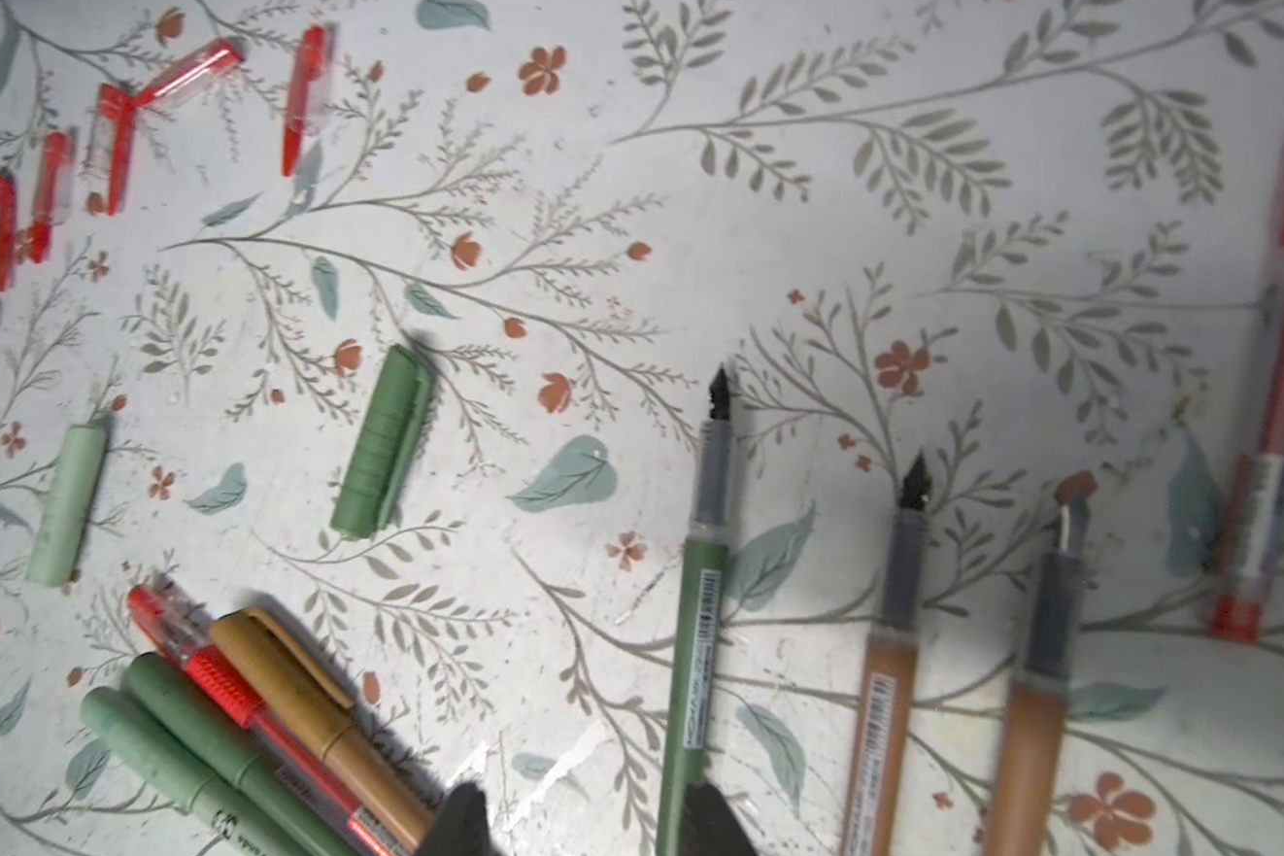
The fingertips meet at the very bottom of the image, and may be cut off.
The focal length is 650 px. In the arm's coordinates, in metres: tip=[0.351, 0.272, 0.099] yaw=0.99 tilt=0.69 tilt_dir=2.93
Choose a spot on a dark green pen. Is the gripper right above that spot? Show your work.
Dark green pen: at (702, 565)
Spot straight below the gripper: (683, 713)
Offset right in the image ≈ 0.005 m
Offset up in the image ≈ 0.036 m
Image right, in the arm's axes = (cos(yaw), sin(yaw)) = (cos(0.99), sin(0.99)) = (0.549, 0.836)
Image up, in the arm's axes = (-sin(yaw), cos(yaw)) = (-0.836, 0.549)
Move = offset right × image right + offset up × image up = 0.005 × (0.549, 0.836) + 0.036 × (-0.836, 0.549) = (-0.027, 0.024) m
New position = tip + move = (0.351, 0.272) + (-0.027, 0.024) = (0.324, 0.296) m
Length of the move = √((-0.027)² + 0.024²) = 0.036 m
Lined up (within 0.02 m)? 0.036 ≥ 0.02, so no
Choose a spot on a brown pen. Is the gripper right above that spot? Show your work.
Brown pen: at (301, 691)
Spot straight below the gripper: (683, 713)
Offset right in the image ≈ -0.119 m
Offset up in the image ≈ -0.001 m
Image right, in the arm's axes = (cos(yaw), sin(yaw)) = (cos(0.99), sin(0.99)) = (0.549, 0.836)
Image up, in the arm's axes = (-sin(yaw), cos(yaw)) = (-0.836, 0.549)
Move = offset right × image right + offset up × image up = -0.119 × (0.549, 0.836) + (-0.001) × (-0.836, 0.549) = (-0.064, -0.100) m
New position = tip + move = (0.351, 0.272) + (-0.064, -0.100) = (0.287, 0.172) m
Length of the move = √((-0.064)² + (-0.100)²) = 0.119 m
Lined up (within 0.02 m)? 0.119 ≥ 0.02, so no
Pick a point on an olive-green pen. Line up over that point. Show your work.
Olive-green pen: at (113, 715)
Spot straight below the gripper: (683, 713)
Offset right in the image ≈ -0.194 m
Offset up in the image ≈ -0.012 m
Image right, in the arm's axes = (cos(yaw), sin(yaw)) = (cos(0.99), sin(0.99)) = (0.549, 0.836)
Image up, in the arm's axes = (-sin(yaw), cos(yaw)) = (-0.836, 0.549)
Move = offset right × image right + offset up × image up = -0.194 × (0.549, 0.836) + (-0.012) × (-0.836, 0.549) = (-0.096, -0.169) m
New position = tip + move = (0.351, 0.272) + (-0.096, -0.169) = (0.255, 0.103) m
Length of the move = √((-0.096)² + (-0.169)²) = 0.194 m
Already lined up (within 0.02 m)? 0.194 ≥ 0.02, so no
